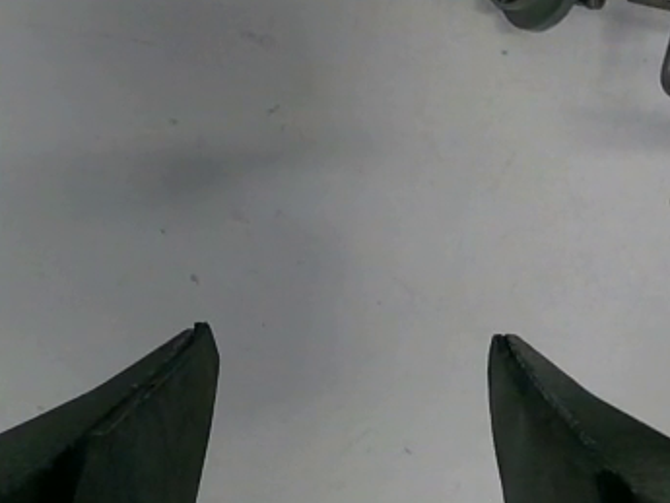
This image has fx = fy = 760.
What is the true 3D distance from point 315,317 to the tabletop @ 55,78?
[A] 20 cm [B] 35 cm [C] 60 cm [D] 12 cm
[D] 12 cm
What is the true 3D distance from point 45,379 to point 653,80?
[A] 121 cm [B] 25 cm [C] 55 cm
[B] 25 cm
What is the true 3D distance from point 278,101 to point 37,68?
[A] 11 cm [B] 7 cm
[B] 7 cm
What is the true 3D distance from point 338,179 to point 156,381?
[A] 15 cm [B] 7 cm
[A] 15 cm
How far into the scene is point 37,68, counting from the camera?
[A] 20 cm [B] 13 cm
[A] 20 cm
In this picture, how far from the camera is point 45,379?
[A] 4 cm [B] 12 cm [C] 7 cm [D] 23 cm
[D] 23 cm
From the camera, how far is the tabletop @ 55,78?
[A] 30 cm [B] 21 cm [C] 14 cm [D] 10 cm
[B] 21 cm
What distance is point 278,101 from the camera at?
[A] 24 cm [B] 48 cm
[A] 24 cm
